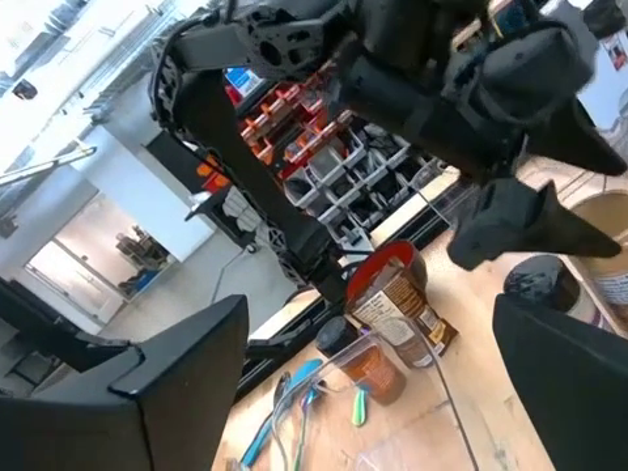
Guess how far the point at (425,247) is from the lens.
Depth: 25.4 inches.
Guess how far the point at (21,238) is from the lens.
Depth: 195.1 inches.
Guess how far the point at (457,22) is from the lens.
Depth: 8.6 inches.
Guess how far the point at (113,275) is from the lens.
Depth: 207.4 inches.
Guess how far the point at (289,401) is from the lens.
Depth: 23.5 inches.
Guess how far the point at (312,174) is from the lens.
Depth: 88.9 inches.
